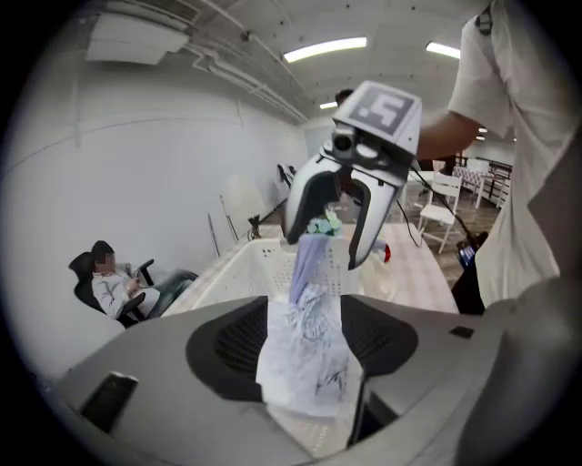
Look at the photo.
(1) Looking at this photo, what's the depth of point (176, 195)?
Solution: Around 4.1 ft
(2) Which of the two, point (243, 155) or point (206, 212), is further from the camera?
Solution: Point (243, 155)
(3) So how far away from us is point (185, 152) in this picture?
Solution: Around 4.1 ft
